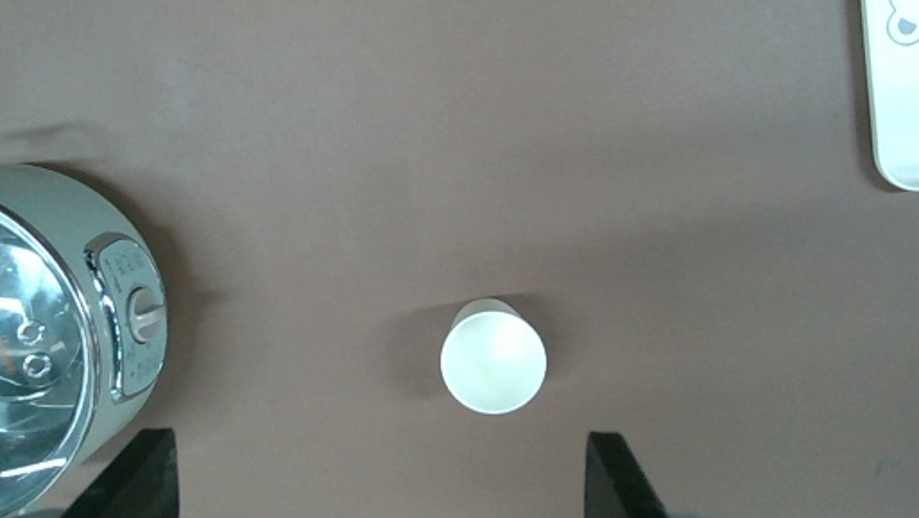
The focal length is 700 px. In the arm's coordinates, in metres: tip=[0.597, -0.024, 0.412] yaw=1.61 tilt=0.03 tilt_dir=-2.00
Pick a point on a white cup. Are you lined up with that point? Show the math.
White cup: at (493, 361)
Spot straight below the gripper: (424, 242)
Offset right in the image ≈ 0.050 m
Offset up in the image ≈ -0.077 m
Image right, in the arm's axes = (cos(yaw), sin(yaw)) = (cos(1.61), sin(1.61)) = (-0.039, 0.999)
Image up, in the arm's axes = (-sin(yaw), cos(yaw)) = (-0.999, -0.039)
Move = offset right · image right + offset up · image up = 0.050 · (-0.039, 0.999) + (-0.077) · (-0.999, -0.039) = (0.075, 0.053) m
Goal = tip + move = (0.597, -0.024) + (0.075, 0.053) = (0.672, 0.029) m
Length of the move = √(0.075² + 0.053²) = 0.092 m
Lined up (within 0.02 m)? 0.092 ≥ 0.02, so no
